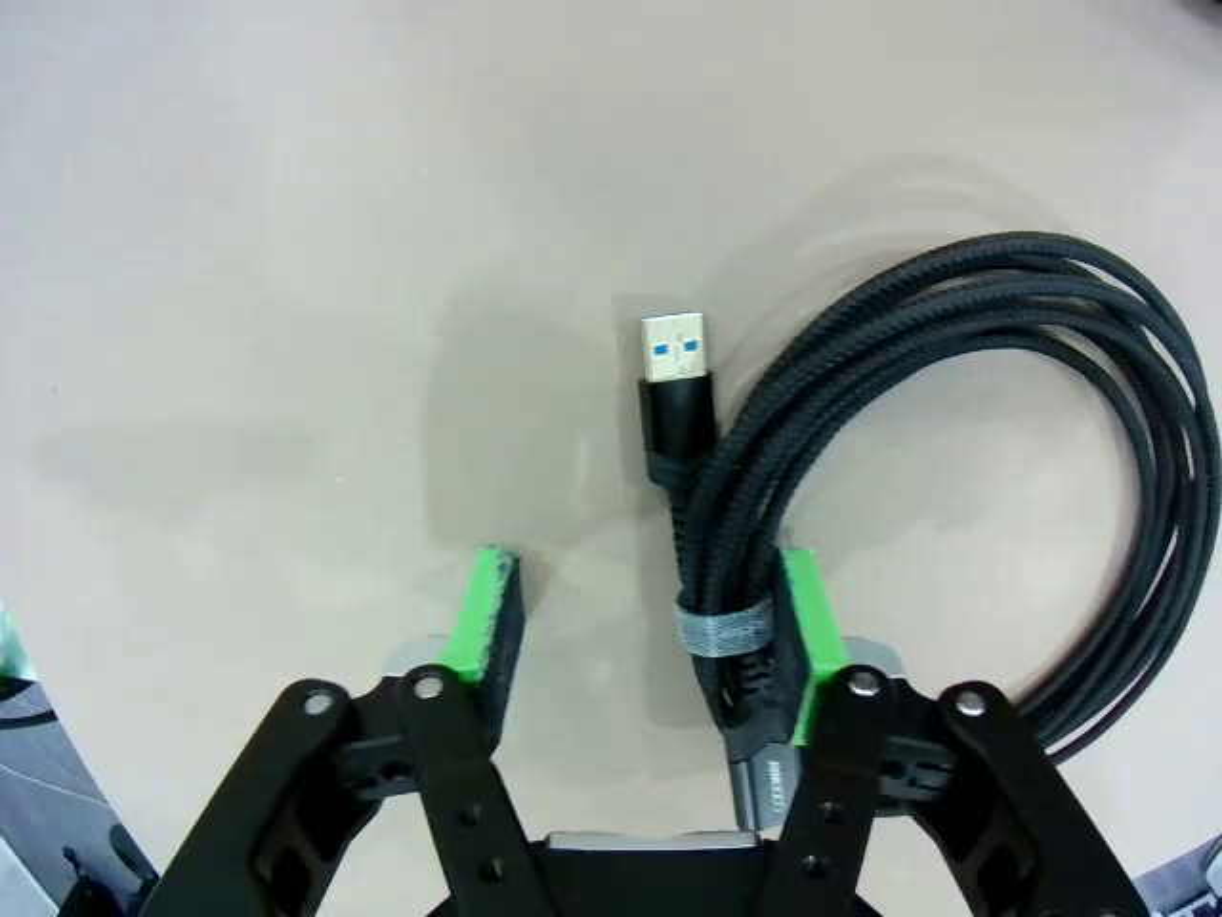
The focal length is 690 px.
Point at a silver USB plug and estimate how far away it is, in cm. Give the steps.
Location: (674, 354)
Edges: (671, 316), (676, 378)
Apparent size = sqrt((676 - 671)^2 + (378 - 316)^2) = 62 px
True size: about 1.2 cm
Depth = focal length * true size / apparent size = 690 * 1.2 / 62 = 13.4 cm
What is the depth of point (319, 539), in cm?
15.0
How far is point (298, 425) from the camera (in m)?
0.14
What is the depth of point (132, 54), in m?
0.11
